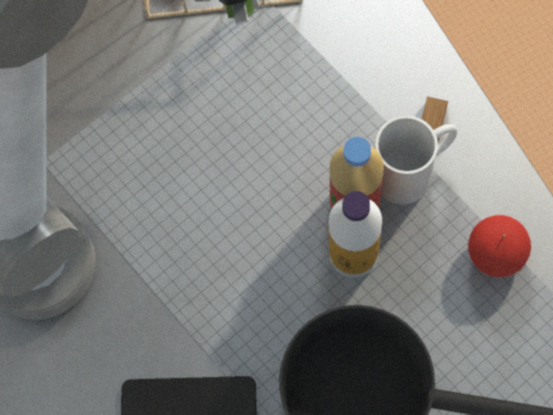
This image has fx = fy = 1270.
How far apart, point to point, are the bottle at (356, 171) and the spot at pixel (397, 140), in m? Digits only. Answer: 0.15
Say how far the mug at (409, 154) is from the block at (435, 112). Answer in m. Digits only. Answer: 0.06
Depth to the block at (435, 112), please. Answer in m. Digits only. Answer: 1.56
